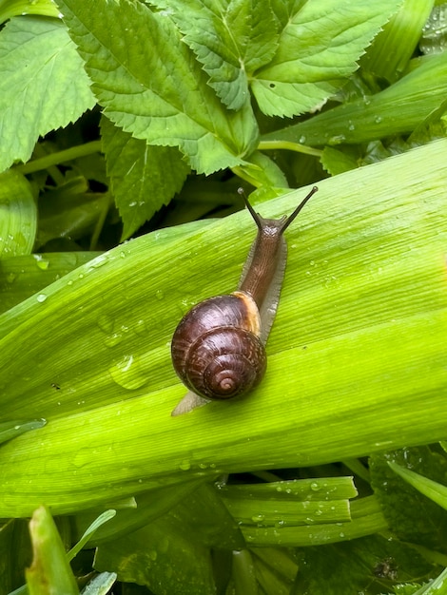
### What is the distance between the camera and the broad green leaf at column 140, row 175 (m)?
I'd estimate 0.214 meters.

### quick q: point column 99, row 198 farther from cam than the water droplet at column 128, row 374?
yes

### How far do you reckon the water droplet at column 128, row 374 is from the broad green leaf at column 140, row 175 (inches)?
Close to 2.0 inches.

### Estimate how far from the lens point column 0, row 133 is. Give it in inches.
About 8.3 inches.

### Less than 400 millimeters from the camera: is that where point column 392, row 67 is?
yes

